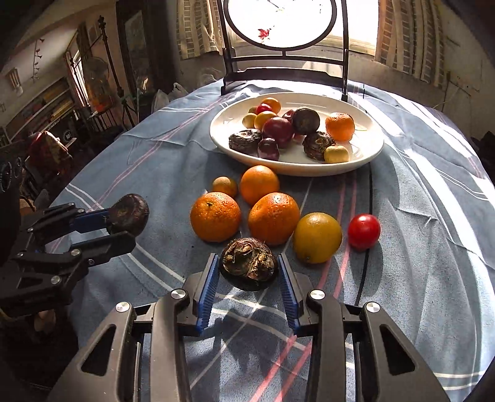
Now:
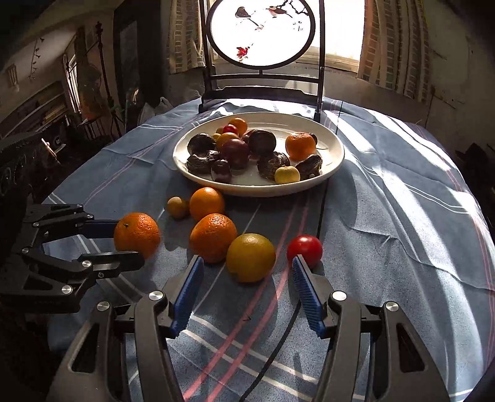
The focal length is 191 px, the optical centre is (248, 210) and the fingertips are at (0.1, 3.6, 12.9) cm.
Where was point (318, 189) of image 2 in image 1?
[362, 169]
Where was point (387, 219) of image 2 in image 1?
[427, 201]
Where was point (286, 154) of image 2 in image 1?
[328, 134]
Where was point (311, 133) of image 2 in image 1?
[348, 114]
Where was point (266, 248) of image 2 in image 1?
[333, 227]
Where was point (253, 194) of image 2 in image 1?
[306, 173]
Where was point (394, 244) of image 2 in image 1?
[435, 225]
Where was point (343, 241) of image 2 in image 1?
[395, 220]
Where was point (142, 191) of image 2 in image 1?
[177, 174]
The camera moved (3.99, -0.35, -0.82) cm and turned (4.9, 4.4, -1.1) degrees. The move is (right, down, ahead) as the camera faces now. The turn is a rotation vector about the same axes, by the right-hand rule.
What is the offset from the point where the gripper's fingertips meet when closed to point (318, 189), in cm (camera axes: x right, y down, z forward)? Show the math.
Same point in image 1: (362, 169)
Lens distortion: too large to triangulate
Estimated depth ≈ 22.2 cm
Right of the camera ≈ 8.5 cm
Down from the camera ≈ -2.6 cm
From the fingertips = (right, down, depth) - fingertips = (8.5, -2.6, 22.2) - (0.1, 3.6, 12.9) = (8.4, -6.2, 9.3) cm
Between the fingers? no
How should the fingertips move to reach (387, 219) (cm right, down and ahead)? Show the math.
Same point in image 1: (427, 201)
Lens distortion: too large to triangulate
Estimated depth ≈ 17.0 cm
Right of the camera ≈ 15.4 cm
Down from the camera ≈ 1.0 cm
From the fingertips = (right, down, depth) - fingertips = (15.4, 1.0, 17.0) - (0.1, 3.6, 12.9) = (15.3, -2.6, 4.1) cm
Between the fingers? no
